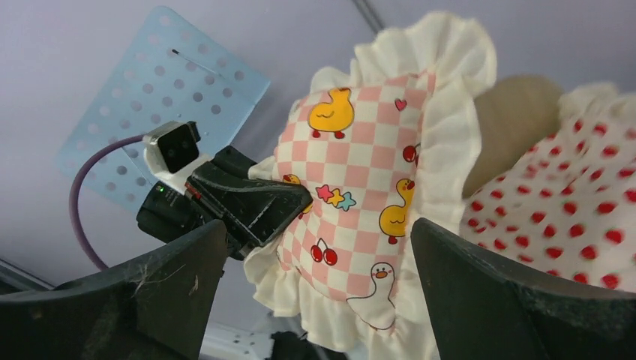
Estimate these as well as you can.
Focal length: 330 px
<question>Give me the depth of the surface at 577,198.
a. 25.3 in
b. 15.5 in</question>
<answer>b</answer>
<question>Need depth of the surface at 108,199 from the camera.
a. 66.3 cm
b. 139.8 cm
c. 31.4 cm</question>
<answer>a</answer>
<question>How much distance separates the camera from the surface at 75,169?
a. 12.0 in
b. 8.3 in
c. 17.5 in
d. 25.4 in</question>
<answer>d</answer>
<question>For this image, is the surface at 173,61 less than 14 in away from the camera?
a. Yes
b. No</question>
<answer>b</answer>
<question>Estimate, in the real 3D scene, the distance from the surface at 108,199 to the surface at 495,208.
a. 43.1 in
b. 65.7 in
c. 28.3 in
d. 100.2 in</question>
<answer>c</answer>
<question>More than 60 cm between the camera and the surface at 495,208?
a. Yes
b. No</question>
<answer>b</answer>
